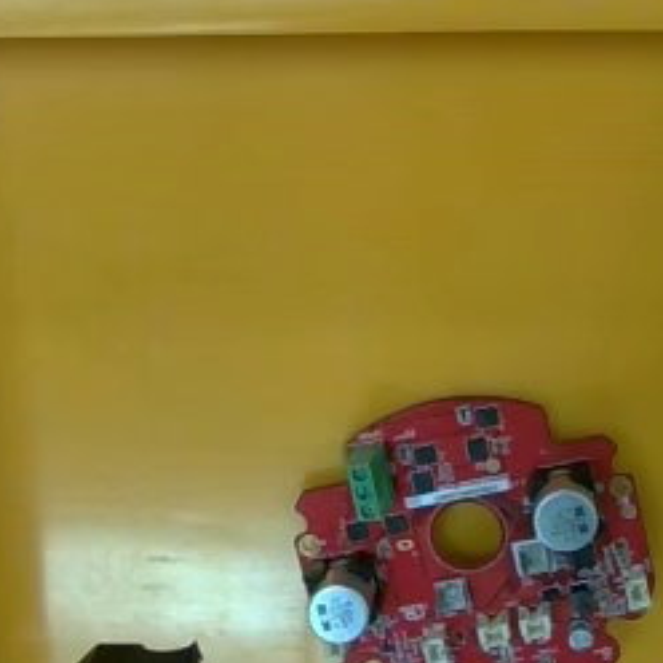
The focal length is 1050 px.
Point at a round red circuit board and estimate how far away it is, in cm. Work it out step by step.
Pixel: (474, 557)
Edge pixels: (314, 596), (640, 521)
Size in pixels = √((640 - 314)² + (596 - 521)²) = 335 px
Physical size ≈ 8.6 cm
Distance from the camera = focal length × physical size / size in pixels = 1050 × 8.6 / 335 = 27.0 cm
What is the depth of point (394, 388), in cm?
27.4
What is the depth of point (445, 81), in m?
0.25
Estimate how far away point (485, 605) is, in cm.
27.8
